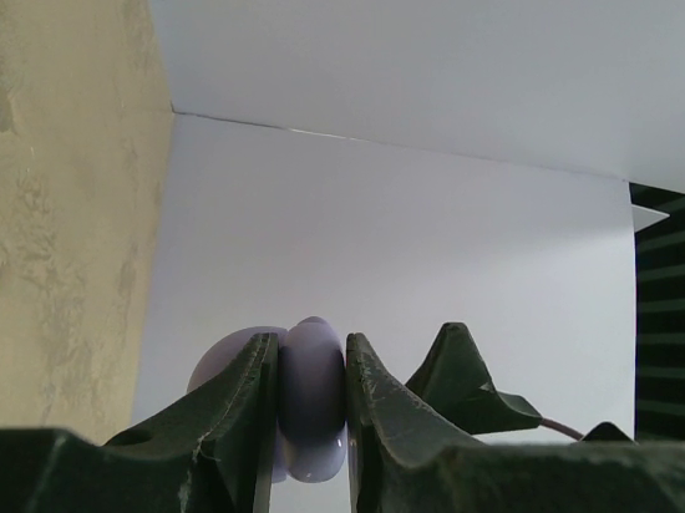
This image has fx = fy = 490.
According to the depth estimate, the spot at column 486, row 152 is 0.922 m from the camera.
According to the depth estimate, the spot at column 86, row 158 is 0.392 m from the camera.
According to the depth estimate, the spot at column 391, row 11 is 0.579 m from the camera.
